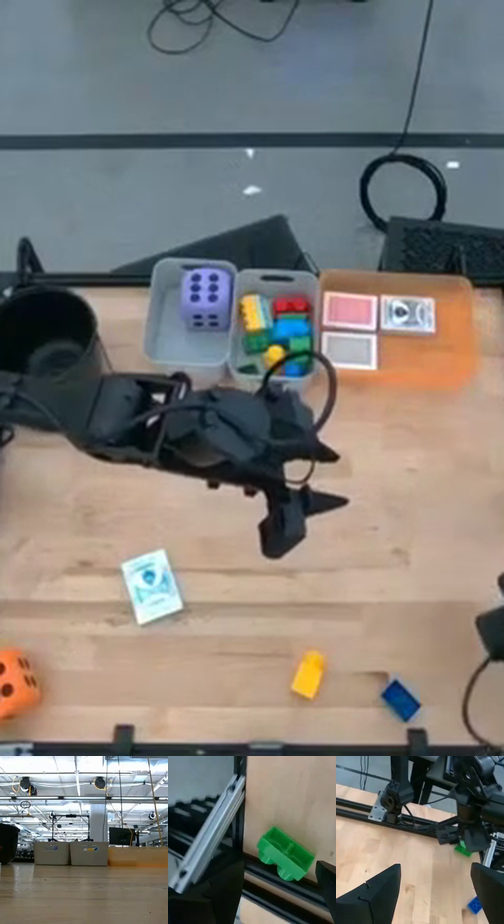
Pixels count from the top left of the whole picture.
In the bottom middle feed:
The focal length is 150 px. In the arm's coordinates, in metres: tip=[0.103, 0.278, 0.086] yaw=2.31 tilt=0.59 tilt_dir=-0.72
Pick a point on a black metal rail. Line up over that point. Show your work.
Black metal rail: pixel (269, 872)
Going straight down, the gripper lands at: (313, 834)
Error right in the picture ≈ -0.045 m
Error up in the picture ≈ -0.060 m
Picture right, in the arm's axes = (cos(yaw), sin(yaw)) = (cos(2.31), sin(2.31)) = (-0.674, 0.739)
Picture up, in the arm's axes = (-sin(yaw), cos(yaw)) = (-0.739, -0.674)
Move = error right × picture right + error up × picture up = -0.045 × (-0.674, 0.739) + (-0.060) × (-0.739, -0.674) = (0.075, 0.007) m
Target = tip + move = (0.103, 0.278) + (0.075, 0.007) = (0.178, 0.285) m
Length of the move = √(0.075² + 0.007²) = 0.075 m
Lined up before moving (within 0.02 m)? 0.075 ≥ 0.02, so no
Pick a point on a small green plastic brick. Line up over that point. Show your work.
Small green plastic brick: pixel (285, 855)
Going straight down, the gripper lands at: (313, 834)
Error right in the picture ≈ -0.020 m
Error up in the picture ≈ -0.020 m
Picture right, in the arm's axes = (cos(yaw), sin(yaw)) = (cos(2.31), sin(2.31)) = (-0.674, 0.739)
Picture up, in the arm's axes = (-sin(yaw), cos(yaw)) = (-0.739, -0.674)
Move = error right × picture right + error up × picture up = -0.020 × (-0.674, 0.739) + (-0.020) × (-0.739, -0.674) = (0.028, -0.001) m
Target = tip + move = (0.103, 0.278) + (0.028, -0.001) = (0.131, 0.277) m
Length of the move = √(0.028² + (-0.001)²) = 0.028 m
Lined up before moving (within 0.02 m)? 0.028 ≥ 0.02, so no
